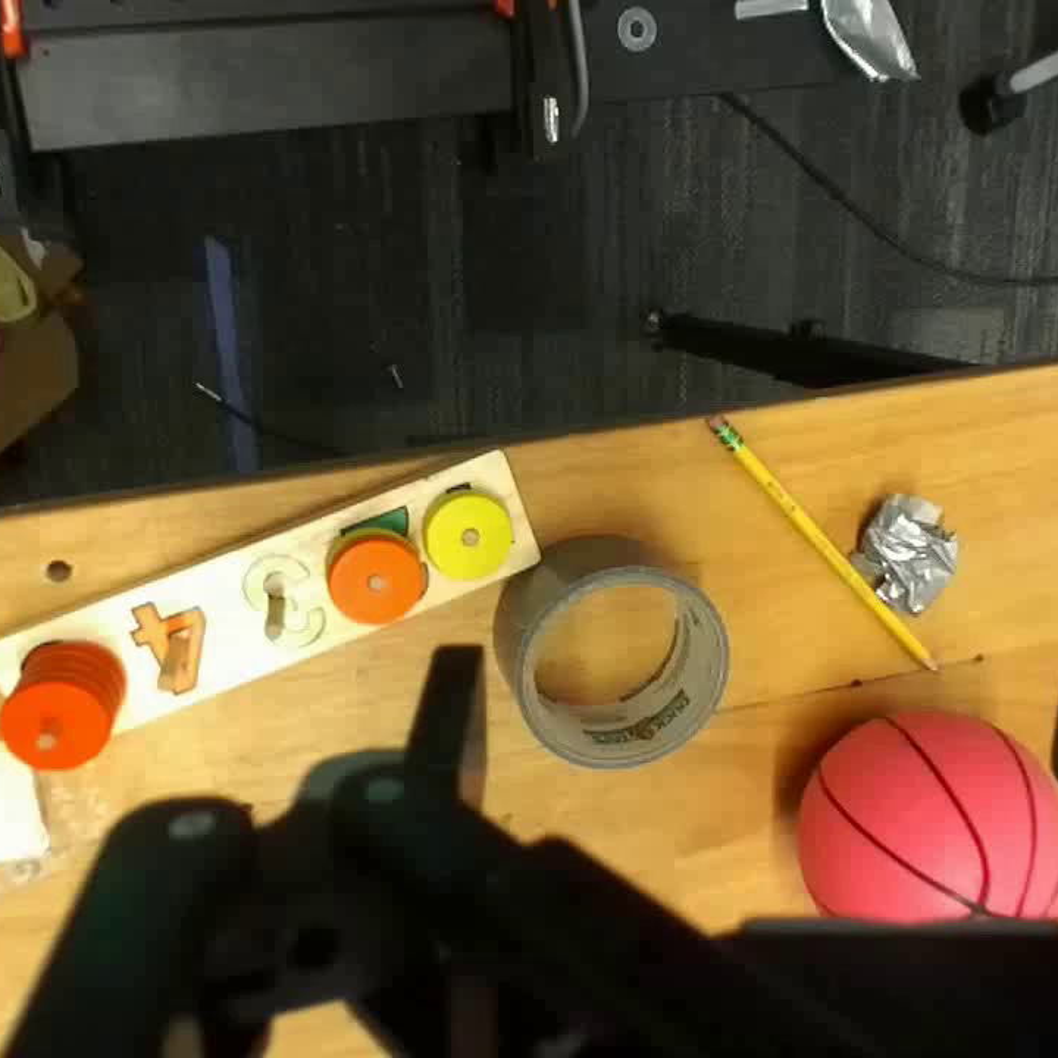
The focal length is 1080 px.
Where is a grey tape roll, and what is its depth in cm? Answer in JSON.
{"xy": [623, 732], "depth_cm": 46.7}
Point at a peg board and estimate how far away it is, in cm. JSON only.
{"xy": [193, 592], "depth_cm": 42.4}
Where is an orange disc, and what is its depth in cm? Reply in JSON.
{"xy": [69, 692], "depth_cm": 39.5}
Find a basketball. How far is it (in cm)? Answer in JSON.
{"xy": [930, 813], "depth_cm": 44.3}
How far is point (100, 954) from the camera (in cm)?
9.0
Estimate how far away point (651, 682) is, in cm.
49.0
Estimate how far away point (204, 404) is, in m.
1.39
